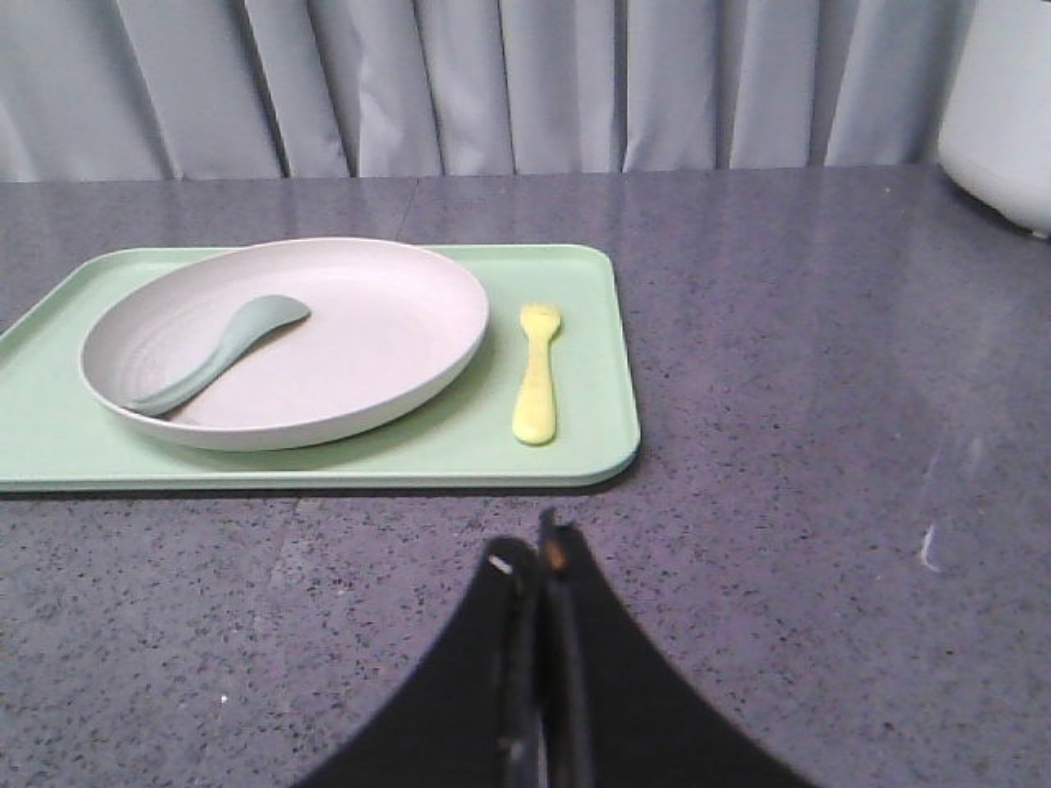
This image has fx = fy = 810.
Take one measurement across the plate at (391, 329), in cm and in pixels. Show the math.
Real size: about 21.7 cm
Opposite edges: (81, 364), (485, 324)
Size in the image = sqrt((485 - 81)^2 + (364 - 324)^2) = 406 px
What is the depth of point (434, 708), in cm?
7.2
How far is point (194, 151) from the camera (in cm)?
77.1
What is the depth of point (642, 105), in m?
0.74
